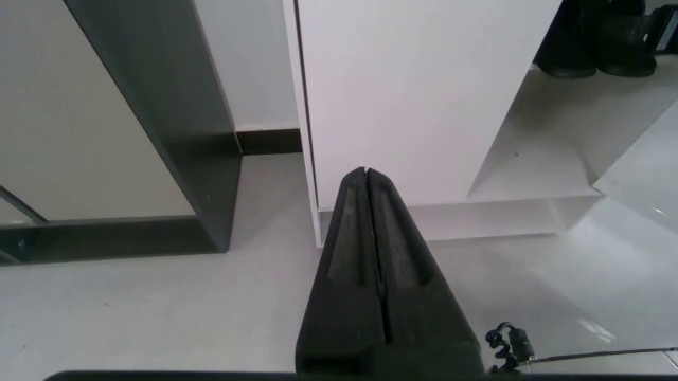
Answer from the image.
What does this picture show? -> A closed black gripper points toward a white cabinet standing on a pale floor, with a dark grey and beige piece of furniture to the left and some black objects on the right.
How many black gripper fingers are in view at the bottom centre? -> There are two black gripper fingers.
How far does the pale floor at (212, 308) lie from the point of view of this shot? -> 0.486 metres.
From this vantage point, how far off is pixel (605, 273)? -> 0.510 metres.
